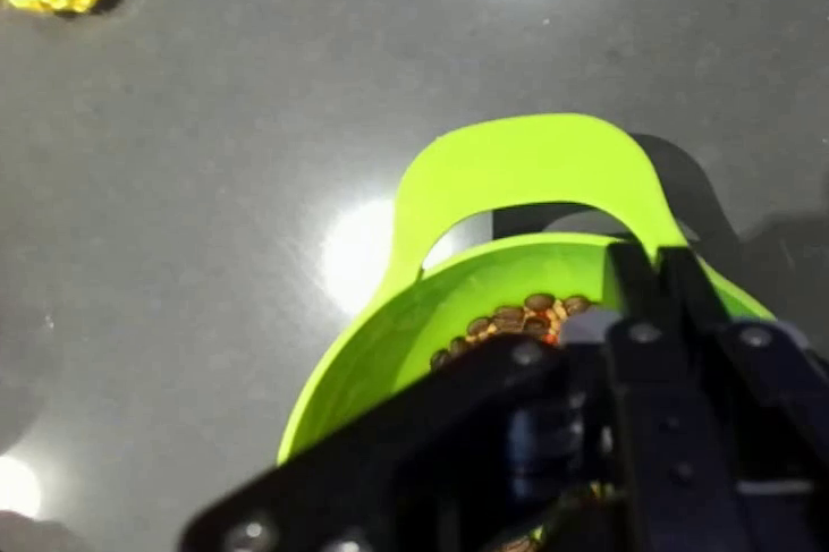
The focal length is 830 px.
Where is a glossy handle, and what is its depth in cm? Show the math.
Pixel: (538, 158)
Edge pixels: (394, 219), (655, 175)
Apparent size = √((655 - 394)² + (219 - 175)²) = 265 px
True size ≈ 8.4 cm
Distance from the camera = focal length × true size / apparent size = 830 × 8.4 / 265 = 26.3 cm
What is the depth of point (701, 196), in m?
0.35
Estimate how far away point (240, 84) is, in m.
0.37
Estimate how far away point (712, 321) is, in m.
0.14
